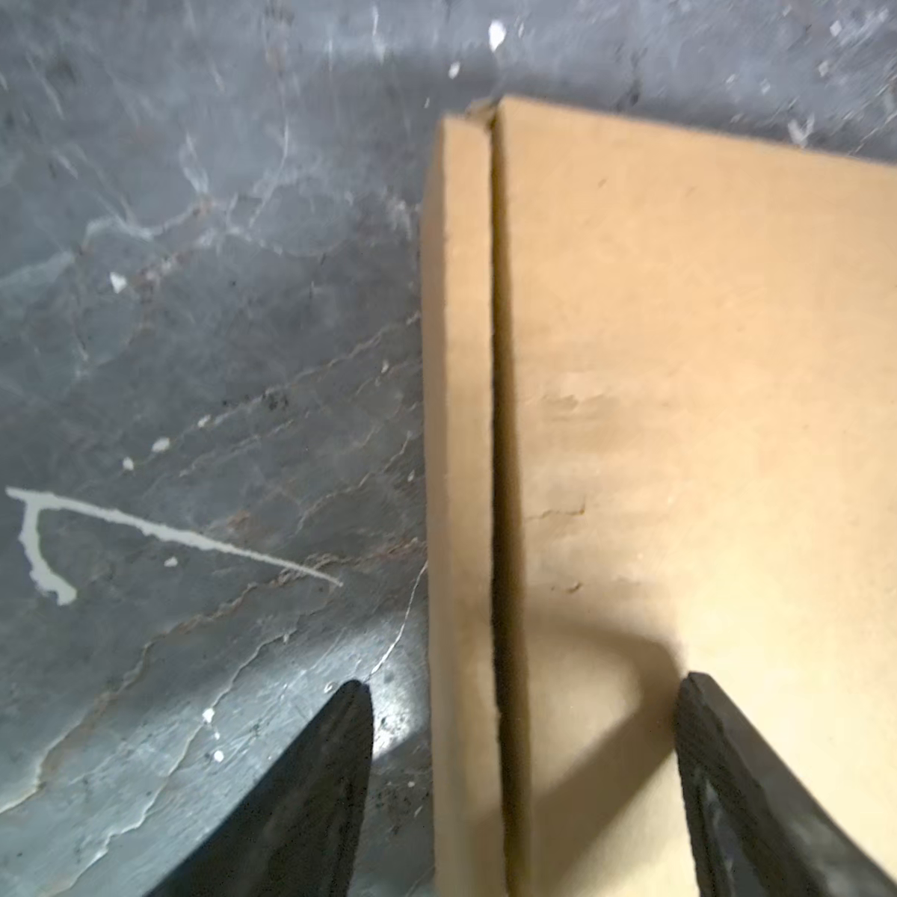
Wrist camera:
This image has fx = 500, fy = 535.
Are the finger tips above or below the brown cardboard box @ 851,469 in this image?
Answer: below
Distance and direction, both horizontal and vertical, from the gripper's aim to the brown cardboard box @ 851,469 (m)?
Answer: 0.076 to the right, then 0.028 up
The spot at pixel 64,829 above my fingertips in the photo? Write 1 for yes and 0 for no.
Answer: 0
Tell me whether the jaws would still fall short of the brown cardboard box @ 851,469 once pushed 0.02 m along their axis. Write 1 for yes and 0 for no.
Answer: 1
